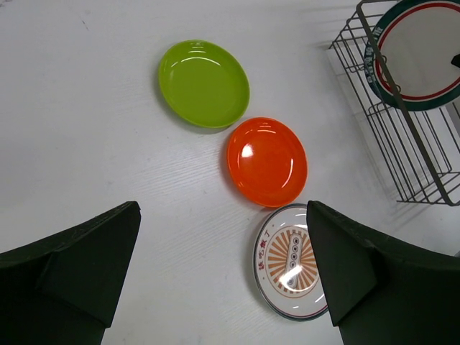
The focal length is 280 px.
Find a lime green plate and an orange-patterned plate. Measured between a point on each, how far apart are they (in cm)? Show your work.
Lime green plate: at (203, 80), depth ≈ 45.2 cm
Orange-patterned plate: at (288, 280), depth ≈ 44.0 cm
Gap in the image plane ≈ 34.5 cm
Depth gap = 45.2 − 44.0 = 1.2 cm
Total distance = √(gap in the image plane² + depth gap²) = √(34.5² + 1.2²) = 34.5 cm
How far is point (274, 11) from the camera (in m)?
0.559
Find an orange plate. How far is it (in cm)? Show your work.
Position in the image: (266, 154)
Opposite edges: (267, 118), (267, 206)
Span in the image = 206 − 118 = 88 px
Real span ≈ 14.9 cm
Depth = focal length × real span ÷ span in the image = 280 × 14.9 ÷ 88 = 47.4 cm
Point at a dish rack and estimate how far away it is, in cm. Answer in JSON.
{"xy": [417, 141], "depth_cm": 48.2}
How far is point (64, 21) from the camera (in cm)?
38.8
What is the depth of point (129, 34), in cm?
42.2
